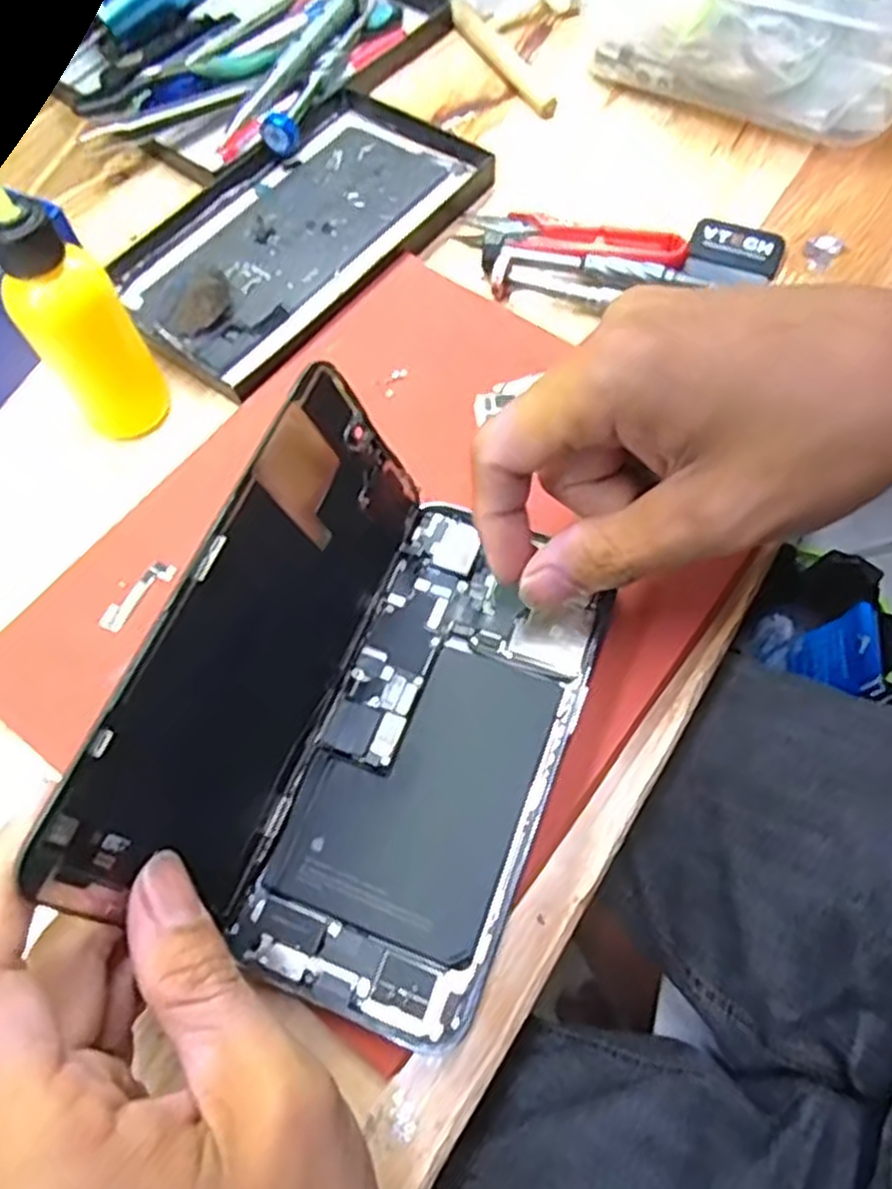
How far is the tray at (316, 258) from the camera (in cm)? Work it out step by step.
Edges: (155, 350), (428, 124)
Physical span across the view ≈ 16.3 cm
Span in the image = √((428 - 155)² + (350 - 124)²) = 354 px
Focal length ≈ 800 px
Distance from the camera = focal length · physical span / span in the image = 800 · 16.3 / 354 = 36.8 cm
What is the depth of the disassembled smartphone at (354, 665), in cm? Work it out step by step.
Edges: (328, 364), (111, 923)
Physical span across the view ≈ 16.7 cm
Span in the image = √((328 - 111)² + (923 - 364)²) = 600 px
Distance from the camera = focal length · physical span / span in the image = 800 · 16.7 / 600 = 22.3 cm
